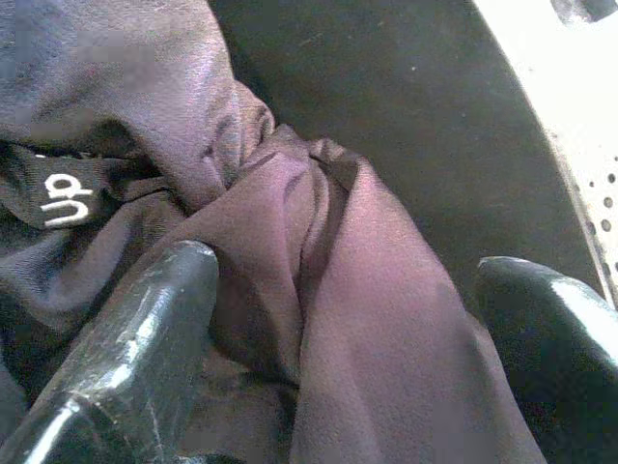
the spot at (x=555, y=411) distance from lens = 7.1 centimeters
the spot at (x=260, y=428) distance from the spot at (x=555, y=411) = 6.5 centimeters
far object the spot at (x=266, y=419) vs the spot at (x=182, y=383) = the spot at (x=266, y=419)
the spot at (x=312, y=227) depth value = 11.4 centimeters
